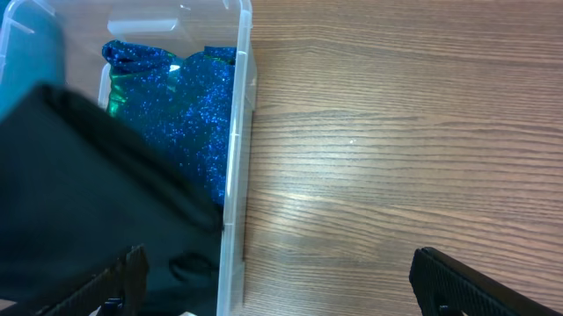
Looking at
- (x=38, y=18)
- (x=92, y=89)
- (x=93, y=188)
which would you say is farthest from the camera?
(x=92, y=89)

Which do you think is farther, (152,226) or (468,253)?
(468,253)

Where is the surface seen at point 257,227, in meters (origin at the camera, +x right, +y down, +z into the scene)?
(-0.029, 0.095, 0.383)

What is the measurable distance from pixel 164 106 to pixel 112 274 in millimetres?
308

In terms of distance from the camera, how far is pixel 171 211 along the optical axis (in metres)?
0.300

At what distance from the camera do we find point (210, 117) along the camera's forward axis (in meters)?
0.344

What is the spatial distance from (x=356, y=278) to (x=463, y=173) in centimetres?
19.1

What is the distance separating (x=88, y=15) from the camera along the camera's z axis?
12.66 inches

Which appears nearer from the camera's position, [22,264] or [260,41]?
[22,264]

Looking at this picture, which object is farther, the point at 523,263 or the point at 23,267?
the point at 523,263

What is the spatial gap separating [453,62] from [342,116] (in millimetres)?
165

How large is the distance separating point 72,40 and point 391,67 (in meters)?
0.435

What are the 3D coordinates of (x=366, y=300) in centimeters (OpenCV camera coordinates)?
(10.9, 18.0, 35.4)

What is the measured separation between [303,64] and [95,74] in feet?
1.065

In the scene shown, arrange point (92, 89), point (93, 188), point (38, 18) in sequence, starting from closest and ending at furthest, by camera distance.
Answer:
1. point (93, 188)
2. point (38, 18)
3. point (92, 89)

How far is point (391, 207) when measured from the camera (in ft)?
1.199

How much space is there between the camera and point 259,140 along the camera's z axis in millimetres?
399

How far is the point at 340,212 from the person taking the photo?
37.2cm

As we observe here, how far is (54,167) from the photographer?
0.294 metres

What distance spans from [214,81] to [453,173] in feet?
1.058

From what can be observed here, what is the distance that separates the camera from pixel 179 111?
0.349 meters

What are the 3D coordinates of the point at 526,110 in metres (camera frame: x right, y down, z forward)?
(0.317, -0.060, 0.362)

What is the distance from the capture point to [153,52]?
0.356 m

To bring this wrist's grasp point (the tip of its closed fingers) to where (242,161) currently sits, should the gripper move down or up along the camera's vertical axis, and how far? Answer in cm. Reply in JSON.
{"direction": "up", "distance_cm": 3.0}

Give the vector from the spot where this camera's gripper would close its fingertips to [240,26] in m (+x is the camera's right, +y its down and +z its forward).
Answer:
(-0.037, -0.161, 0.180)

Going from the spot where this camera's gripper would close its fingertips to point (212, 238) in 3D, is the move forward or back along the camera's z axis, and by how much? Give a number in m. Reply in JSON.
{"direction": "forward", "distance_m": 0.220}

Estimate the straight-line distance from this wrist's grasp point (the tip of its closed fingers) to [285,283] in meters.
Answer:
0.303
